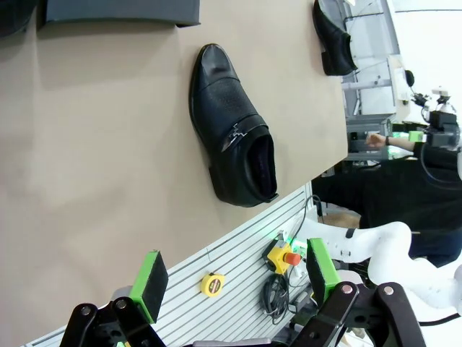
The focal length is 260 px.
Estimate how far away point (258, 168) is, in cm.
40.8
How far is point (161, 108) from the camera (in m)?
0.37
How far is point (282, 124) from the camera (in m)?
0.59
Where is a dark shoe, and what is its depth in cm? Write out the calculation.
Position in the image: (236, 139)
Opposite edges: (199, 136), (259, 116)
Apparent size = √((259 − 199)² + (136 − 116)²) = 63 px
True size ≈ 9.9 cm
Distance from the camera = focal length × true size ÷ apparent size = 260 × 9.9 ÷ 63 = 40.9 cm
